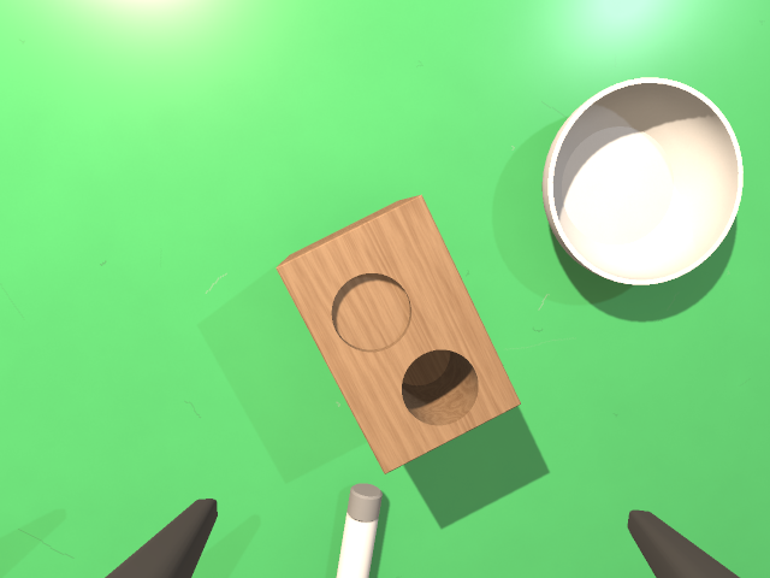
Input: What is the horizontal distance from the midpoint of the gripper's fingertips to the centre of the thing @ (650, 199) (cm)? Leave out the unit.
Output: 14.3
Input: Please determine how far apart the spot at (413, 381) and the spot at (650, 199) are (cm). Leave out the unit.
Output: 14.6
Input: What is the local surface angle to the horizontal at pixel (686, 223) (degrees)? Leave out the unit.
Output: 49
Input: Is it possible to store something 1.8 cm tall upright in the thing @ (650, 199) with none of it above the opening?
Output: yes
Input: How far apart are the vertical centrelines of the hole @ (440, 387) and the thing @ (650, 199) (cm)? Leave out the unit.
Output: 12.6
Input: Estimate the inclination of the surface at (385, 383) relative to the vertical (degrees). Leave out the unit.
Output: 90
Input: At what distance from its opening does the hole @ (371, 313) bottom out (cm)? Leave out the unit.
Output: 0.4
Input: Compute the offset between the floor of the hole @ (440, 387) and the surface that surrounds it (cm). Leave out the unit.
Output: 5.2
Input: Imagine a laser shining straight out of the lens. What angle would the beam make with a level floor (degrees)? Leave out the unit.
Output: 81
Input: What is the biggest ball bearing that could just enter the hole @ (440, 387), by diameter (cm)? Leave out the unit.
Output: 2.9
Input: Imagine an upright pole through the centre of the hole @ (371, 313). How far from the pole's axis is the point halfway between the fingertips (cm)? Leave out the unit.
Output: 2.8
